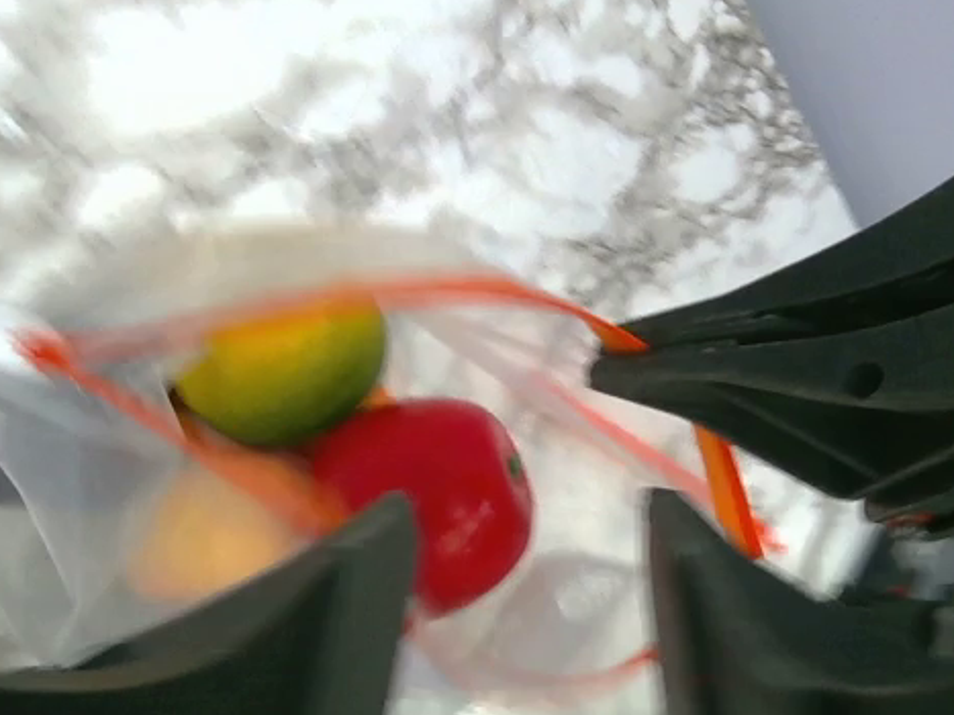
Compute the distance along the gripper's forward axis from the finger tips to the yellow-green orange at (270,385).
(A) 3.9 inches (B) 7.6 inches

(A)

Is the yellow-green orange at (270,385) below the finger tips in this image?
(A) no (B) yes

(A)

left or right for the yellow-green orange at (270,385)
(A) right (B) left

(B)

